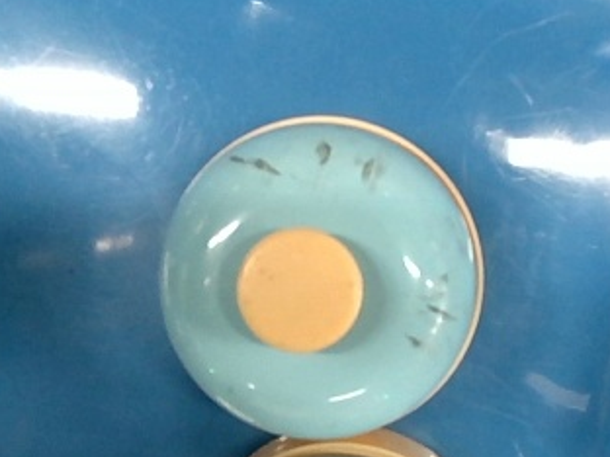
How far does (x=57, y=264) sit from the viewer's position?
17.0 centimetres

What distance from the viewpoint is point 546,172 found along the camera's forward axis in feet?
0.51

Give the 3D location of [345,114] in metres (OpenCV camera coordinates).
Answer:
(0.009, -0.024, 0.161)

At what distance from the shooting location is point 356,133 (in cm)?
13.3

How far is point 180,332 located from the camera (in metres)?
0.14

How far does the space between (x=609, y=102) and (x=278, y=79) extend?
0.07 metres

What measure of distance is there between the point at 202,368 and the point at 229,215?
2.9 cm

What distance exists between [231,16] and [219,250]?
59 mm

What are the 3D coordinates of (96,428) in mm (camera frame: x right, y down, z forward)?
(-47, 45, 170)

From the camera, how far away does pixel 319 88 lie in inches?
6.36

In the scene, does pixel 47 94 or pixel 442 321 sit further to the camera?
pixel 47 94

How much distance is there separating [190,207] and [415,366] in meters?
0.05

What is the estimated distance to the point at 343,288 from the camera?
0.393ft

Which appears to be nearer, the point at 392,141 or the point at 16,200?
the point at 392,141

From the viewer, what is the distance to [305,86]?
162 mm

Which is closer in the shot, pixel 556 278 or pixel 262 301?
pixel 262 301

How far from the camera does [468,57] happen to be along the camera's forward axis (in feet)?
0.52

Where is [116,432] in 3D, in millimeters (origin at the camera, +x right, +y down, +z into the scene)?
(-42, 46, 170)

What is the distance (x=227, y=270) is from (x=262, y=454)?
0.169 feet

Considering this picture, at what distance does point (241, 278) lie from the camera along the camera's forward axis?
122mm

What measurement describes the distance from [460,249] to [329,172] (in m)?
0.03
